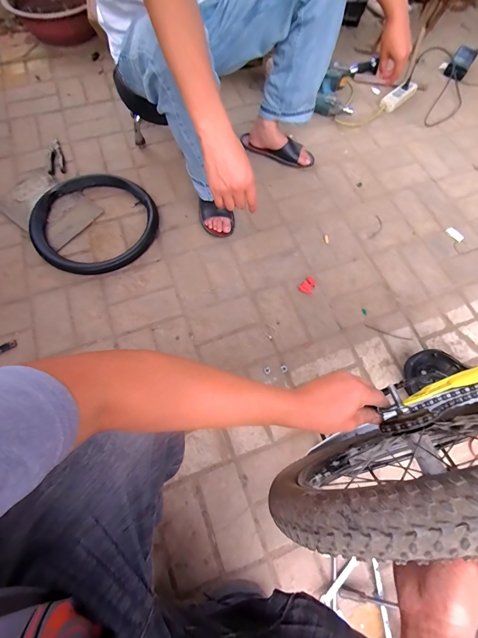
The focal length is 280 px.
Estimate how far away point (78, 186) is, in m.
0.847
